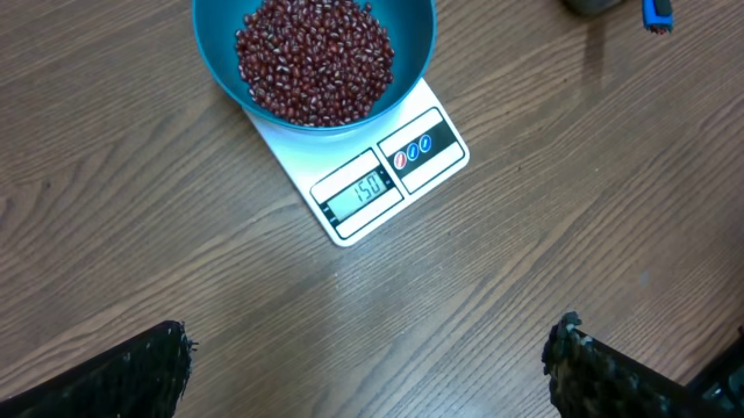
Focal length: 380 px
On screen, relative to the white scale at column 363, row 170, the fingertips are lower.
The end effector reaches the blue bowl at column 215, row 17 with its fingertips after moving 113 mm left, 78 mm up and 231 mm forward.
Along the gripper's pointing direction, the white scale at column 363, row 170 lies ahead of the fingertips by 245 mm.
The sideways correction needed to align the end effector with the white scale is 9 mm left.
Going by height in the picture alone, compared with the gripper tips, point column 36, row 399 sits lower.
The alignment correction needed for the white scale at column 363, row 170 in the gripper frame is 9 mm left and 43 mm down.
